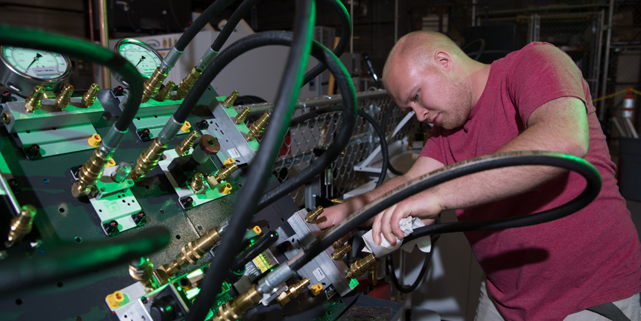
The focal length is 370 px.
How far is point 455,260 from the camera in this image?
182 centimetres

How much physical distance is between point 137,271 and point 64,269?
241mm

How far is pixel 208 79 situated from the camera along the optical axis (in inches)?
17.2

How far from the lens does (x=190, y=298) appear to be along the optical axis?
1.61 ft

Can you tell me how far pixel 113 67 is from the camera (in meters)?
0.34

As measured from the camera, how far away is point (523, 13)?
5.68 metres

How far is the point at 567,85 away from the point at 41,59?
0.92 m

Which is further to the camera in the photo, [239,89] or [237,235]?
[239,89]

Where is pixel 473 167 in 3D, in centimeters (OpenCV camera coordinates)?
(18, 1, 43)

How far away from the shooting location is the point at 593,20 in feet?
16.1

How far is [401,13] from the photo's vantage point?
6457 millimetres

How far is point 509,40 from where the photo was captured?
287 cm

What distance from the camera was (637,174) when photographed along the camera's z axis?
242cm

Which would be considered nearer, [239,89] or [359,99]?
[359,99]

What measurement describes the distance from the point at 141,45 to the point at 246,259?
0.57 meters

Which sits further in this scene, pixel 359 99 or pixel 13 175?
pixel 359 99

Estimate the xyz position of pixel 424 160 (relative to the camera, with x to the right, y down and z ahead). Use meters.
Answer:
(0.34, 0.00, 1.21)

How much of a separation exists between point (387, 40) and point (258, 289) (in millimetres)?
7147

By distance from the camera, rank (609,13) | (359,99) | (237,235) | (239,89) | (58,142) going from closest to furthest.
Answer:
(237,235)
(58,142)
(359,99)
(239,89)
(609,13)

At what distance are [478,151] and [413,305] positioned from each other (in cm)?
110

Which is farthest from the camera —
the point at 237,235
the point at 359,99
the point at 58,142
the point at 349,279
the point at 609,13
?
the point at 609,13

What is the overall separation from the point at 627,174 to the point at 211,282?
3007 mm

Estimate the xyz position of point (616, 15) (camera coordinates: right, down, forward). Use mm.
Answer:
(4300, -2101, 5395)
